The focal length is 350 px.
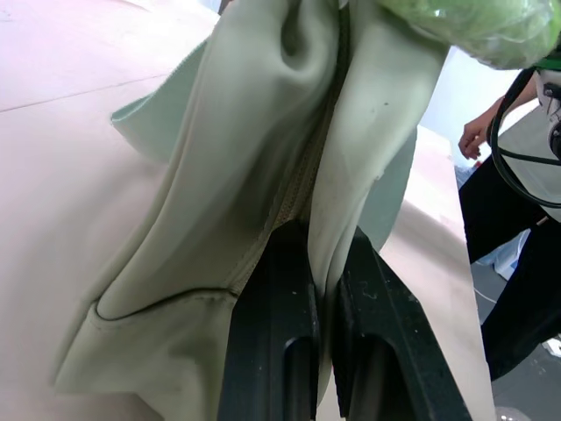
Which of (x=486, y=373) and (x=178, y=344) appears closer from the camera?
(x=178, y=344)

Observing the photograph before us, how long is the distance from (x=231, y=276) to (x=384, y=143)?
5.6cm

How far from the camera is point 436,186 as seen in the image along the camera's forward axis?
469 millimetres

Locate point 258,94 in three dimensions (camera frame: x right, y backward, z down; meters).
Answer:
(-0.004, -0.063, -0.021)

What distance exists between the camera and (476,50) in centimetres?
6.1

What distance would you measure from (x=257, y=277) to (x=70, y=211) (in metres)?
0.176

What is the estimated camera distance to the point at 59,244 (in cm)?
17.6

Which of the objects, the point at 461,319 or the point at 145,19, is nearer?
the point at 461,319

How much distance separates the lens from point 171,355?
10.1 centimetres

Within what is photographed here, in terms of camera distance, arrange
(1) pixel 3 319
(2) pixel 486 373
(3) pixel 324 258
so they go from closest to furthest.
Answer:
(3) pixel 324 258 < (1) pixel 3 319 < (2) pixel 486 373

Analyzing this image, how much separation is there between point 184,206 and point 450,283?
0.294m

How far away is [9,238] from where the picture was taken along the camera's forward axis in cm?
16.9

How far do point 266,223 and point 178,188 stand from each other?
29 mm

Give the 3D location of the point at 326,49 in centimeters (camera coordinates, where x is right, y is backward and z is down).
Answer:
(0.9, -6.5, -3.1)

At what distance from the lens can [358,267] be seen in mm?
63

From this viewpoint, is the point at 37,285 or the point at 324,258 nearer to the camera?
the point at 324,258

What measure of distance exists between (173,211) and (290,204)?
0.097 ft

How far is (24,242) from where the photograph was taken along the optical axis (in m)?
0.170

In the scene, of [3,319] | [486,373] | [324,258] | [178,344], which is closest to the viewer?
[324,258]

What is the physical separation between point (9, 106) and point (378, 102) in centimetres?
28.4

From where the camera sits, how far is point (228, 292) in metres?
0.096

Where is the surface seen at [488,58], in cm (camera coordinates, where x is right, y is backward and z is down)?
(3.8, -6.2, -2.8)

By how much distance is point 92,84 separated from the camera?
0.305 meters
